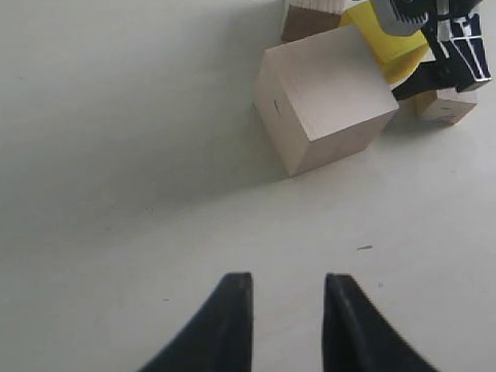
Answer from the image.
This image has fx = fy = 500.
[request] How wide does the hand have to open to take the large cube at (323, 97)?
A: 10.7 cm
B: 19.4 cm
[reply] A: 10.7 cm
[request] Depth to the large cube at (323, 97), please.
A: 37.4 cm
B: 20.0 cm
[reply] A: 37.4 cm
